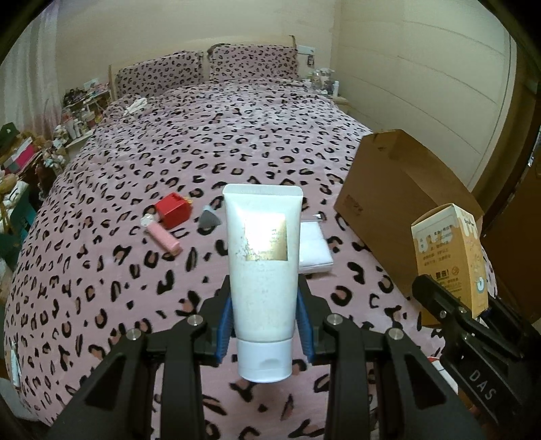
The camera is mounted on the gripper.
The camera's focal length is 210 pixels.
Operator: Suppose the robot picks up the red block at <173, 208>, then the white tube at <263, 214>. Which way does its hand move between the picks, left or right? Answer in JSON.
Robot: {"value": "right"}
Operator: Sliding the red block at <173, 208> straight sideways out of the frame, which way is the shorter trip, right or left? Answer in JSON.
Robot: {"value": "left"}
Operator: Which half of the picture would contain the part of the cardboard box at <395, 180>, right or left, after a flip that keeps the left and right edges where they are? Answer in JSON.
Robot: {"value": "right"}
